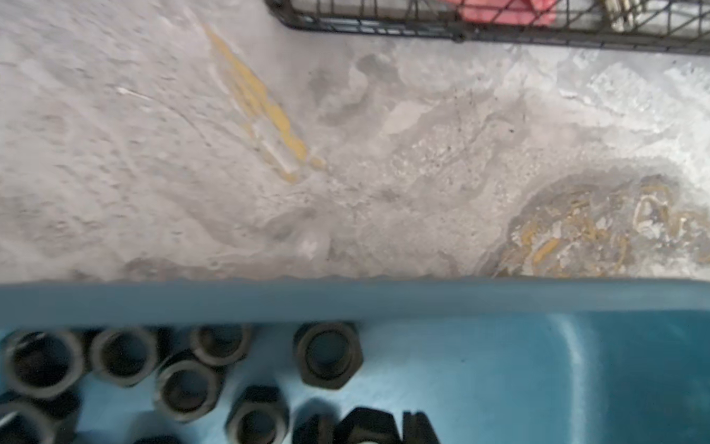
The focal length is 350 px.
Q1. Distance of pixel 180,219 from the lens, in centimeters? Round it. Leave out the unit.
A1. 12

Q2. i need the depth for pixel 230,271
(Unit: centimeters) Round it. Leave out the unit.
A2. 12

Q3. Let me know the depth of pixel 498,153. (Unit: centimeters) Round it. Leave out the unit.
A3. 13

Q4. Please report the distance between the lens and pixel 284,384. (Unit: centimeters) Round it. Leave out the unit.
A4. 12

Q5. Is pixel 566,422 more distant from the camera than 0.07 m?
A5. Yes.

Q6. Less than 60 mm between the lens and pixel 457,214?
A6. No.

